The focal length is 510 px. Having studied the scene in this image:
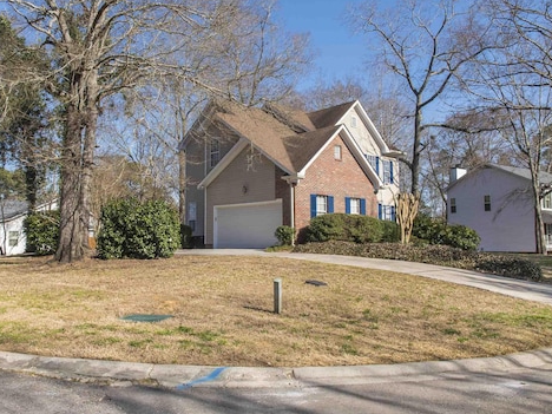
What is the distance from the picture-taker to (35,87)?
43.8ft

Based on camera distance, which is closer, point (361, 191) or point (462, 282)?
point (462, 282)

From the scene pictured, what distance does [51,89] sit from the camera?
13986mm

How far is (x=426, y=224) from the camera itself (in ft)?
75.0

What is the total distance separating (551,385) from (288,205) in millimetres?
17114

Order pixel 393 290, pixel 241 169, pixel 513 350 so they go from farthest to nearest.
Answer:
pixel 241 169, pixel 393 290, pixel 513 350

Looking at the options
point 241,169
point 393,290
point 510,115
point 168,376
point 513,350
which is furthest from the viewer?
point 510,115

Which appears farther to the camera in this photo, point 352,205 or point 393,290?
point 352,205

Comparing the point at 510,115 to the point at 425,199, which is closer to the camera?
the point at 510,115

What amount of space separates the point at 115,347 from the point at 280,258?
9.95 m

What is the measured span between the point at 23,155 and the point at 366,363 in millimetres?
17001

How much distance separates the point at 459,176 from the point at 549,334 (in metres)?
37.9

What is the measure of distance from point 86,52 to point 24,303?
756 centimetres

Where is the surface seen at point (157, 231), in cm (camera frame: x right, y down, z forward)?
(-362, 75, 1534)

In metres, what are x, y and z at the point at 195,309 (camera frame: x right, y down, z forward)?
(-1.32, 1.67, 8.24)

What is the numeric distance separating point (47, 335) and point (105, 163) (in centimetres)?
1779

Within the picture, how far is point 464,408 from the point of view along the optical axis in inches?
177

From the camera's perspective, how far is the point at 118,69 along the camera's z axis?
14.7 metres

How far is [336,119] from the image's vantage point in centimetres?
2836

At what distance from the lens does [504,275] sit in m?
14.2

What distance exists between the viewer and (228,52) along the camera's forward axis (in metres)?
15.2

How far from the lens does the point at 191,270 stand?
12.6 metres

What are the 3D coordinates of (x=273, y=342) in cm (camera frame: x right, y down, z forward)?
(-4, 167, 630)
